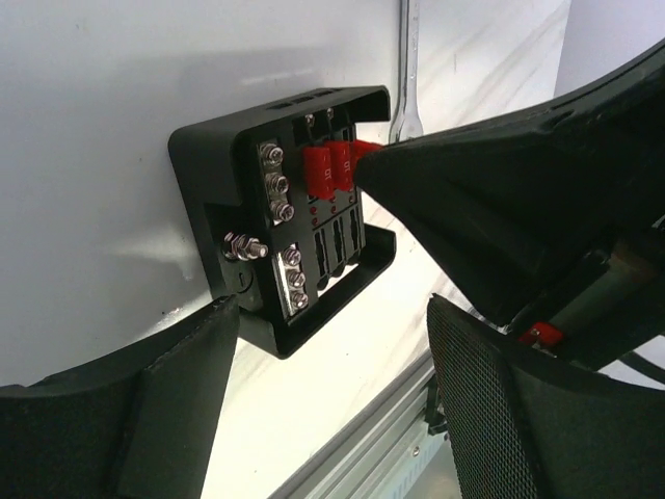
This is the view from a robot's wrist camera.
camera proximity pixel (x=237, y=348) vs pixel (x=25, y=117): Pixel (x=25, y=117).
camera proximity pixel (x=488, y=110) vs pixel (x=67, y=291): Pixel (x=67, y=291).
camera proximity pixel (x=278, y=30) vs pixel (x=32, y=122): Pixel (x=32, y=122).
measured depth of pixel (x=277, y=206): 13.7 centimeters.
